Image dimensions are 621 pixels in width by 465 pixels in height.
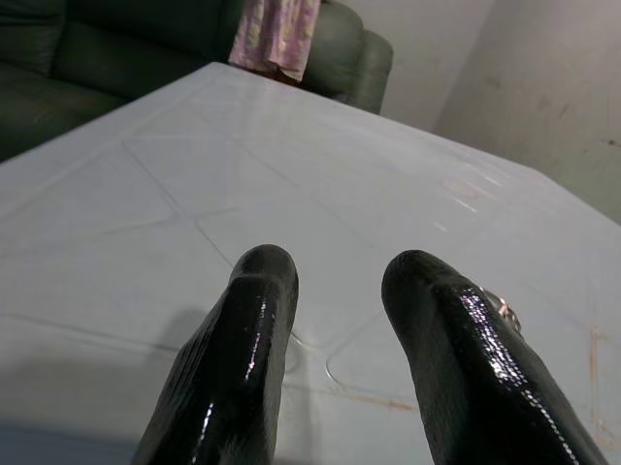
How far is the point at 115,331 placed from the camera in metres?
0.145

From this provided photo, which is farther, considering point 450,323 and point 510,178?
point 510,178

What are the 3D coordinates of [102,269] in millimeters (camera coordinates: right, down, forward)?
(-93, 16, 171)

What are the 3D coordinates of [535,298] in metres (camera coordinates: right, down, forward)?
(0.169, 0.050, 0.303)

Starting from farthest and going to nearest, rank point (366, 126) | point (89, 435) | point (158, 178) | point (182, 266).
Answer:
point (366, 126) → point (158, 178) → point (182, 266) → point (89, 435)

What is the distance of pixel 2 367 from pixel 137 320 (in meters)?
0.043

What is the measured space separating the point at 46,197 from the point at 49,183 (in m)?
0.015

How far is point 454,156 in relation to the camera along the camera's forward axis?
732mm

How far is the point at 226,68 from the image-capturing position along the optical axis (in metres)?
0.710

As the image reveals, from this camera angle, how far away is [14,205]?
18.7 cm

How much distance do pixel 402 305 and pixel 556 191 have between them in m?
0.815

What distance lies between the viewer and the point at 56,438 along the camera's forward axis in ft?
0.359

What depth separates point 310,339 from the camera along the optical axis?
0.582 feet

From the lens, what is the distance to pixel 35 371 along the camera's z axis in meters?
0.123

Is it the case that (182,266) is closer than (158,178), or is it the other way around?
(182,266)

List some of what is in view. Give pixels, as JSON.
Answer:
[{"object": "key ring", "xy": [500, 310]}]

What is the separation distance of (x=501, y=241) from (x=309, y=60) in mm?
1228

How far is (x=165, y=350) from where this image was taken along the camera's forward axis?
146mm
